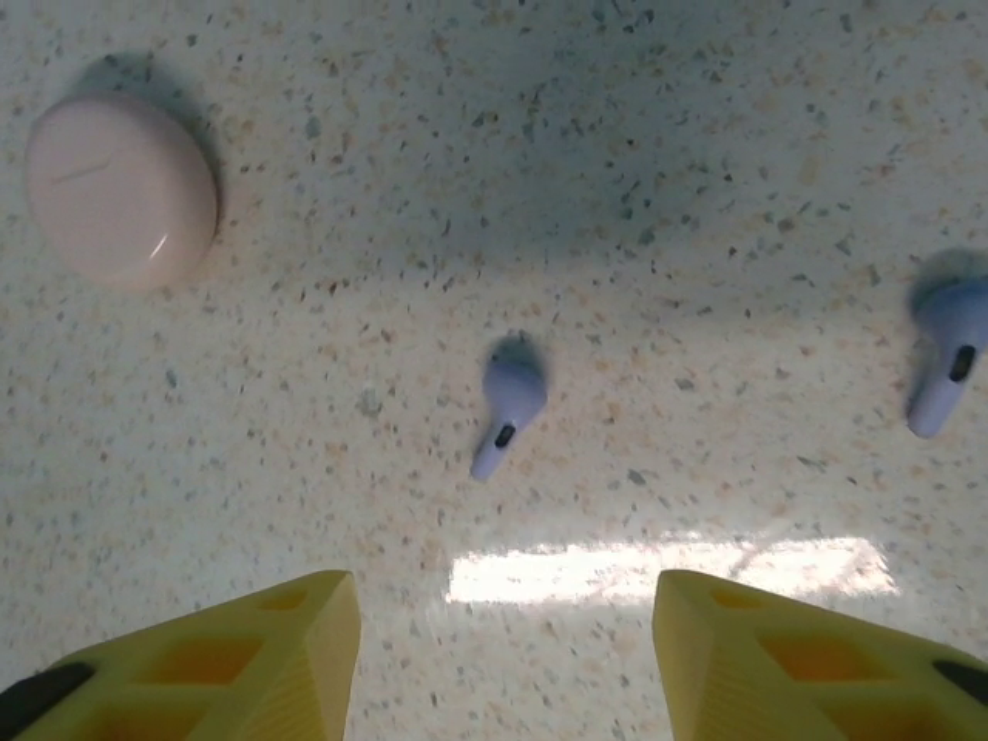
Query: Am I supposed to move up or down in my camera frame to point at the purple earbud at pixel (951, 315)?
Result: Go up.
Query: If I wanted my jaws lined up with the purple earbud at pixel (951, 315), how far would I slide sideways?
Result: Around 8.6 centimetres right.
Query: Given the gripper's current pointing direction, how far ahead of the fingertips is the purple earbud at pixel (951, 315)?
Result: 4.1 centimetres more.
